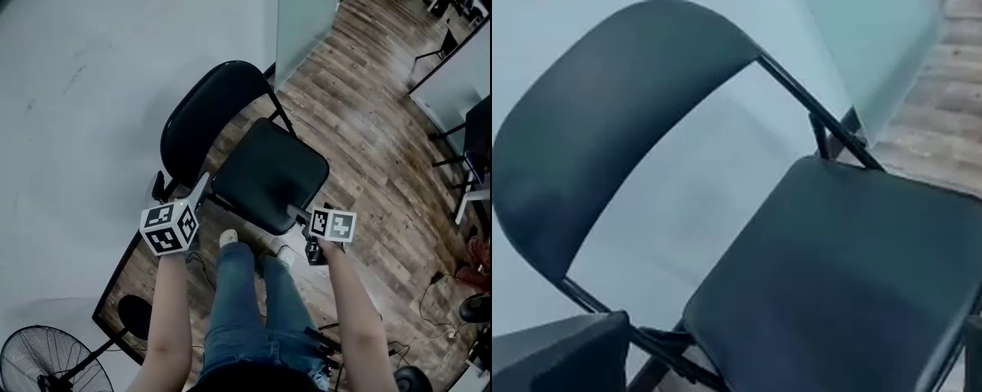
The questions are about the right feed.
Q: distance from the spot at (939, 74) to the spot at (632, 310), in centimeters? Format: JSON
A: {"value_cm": 144.9}
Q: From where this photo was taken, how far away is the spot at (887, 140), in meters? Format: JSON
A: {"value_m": 0.941}
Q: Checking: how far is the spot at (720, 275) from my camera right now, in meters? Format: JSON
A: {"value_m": 0.503}
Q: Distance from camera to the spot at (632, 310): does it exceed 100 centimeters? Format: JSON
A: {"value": false}
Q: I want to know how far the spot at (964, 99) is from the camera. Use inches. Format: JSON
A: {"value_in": 32.3}
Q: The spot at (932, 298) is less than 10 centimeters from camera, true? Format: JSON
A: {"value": false}
